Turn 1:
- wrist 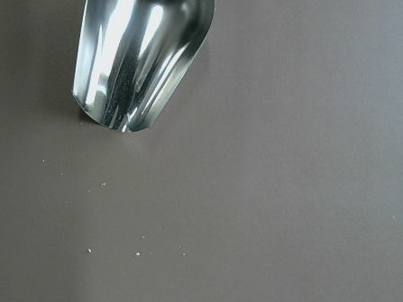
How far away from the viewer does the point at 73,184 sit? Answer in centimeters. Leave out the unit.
33.7
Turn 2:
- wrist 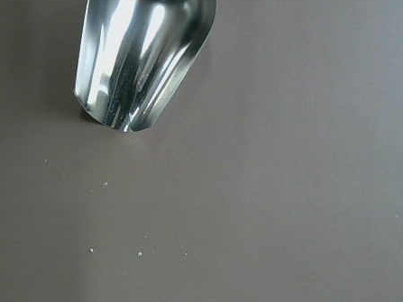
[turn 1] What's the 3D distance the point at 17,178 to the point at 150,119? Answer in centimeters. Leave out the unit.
11.9
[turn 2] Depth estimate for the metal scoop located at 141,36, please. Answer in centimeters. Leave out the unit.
32.6
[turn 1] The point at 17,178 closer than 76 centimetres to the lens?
Yes.
